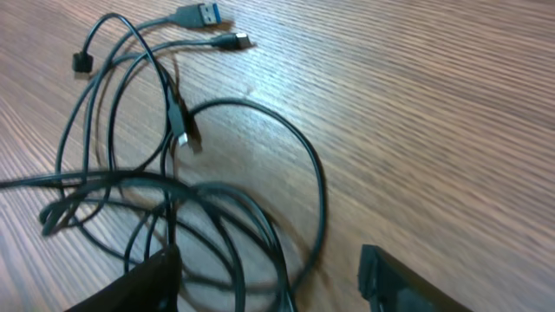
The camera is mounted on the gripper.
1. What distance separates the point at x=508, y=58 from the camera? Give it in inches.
5.0 in
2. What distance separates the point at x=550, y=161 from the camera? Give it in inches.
4.6 in
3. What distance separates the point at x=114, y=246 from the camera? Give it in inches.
8.7 in
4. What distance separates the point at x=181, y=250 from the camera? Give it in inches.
7.6 in
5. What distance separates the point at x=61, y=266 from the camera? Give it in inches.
9.8 in
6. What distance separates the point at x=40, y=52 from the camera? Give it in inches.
12.0 in
